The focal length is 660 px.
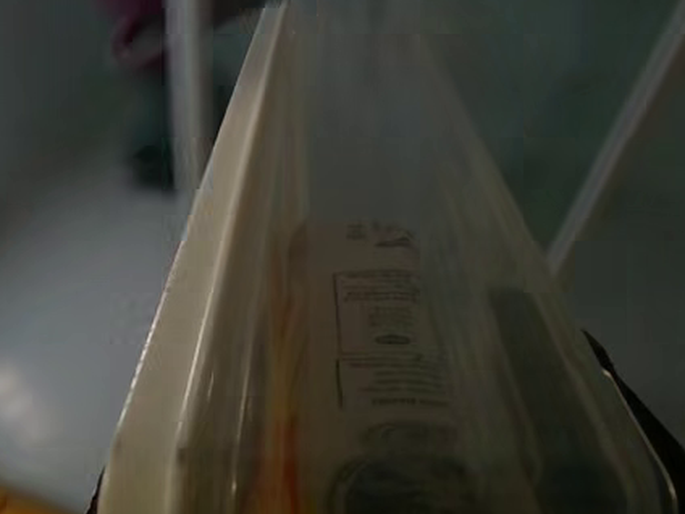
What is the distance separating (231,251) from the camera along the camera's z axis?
82mm

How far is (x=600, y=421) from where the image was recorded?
0.071 m

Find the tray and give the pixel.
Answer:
(357, 362)

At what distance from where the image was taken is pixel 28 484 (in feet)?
1.099

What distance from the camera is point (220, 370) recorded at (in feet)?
0.227

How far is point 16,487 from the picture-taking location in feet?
1.104

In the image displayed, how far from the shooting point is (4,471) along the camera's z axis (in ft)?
1.109

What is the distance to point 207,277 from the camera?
0.075 m

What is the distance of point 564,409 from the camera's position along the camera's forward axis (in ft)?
0.244
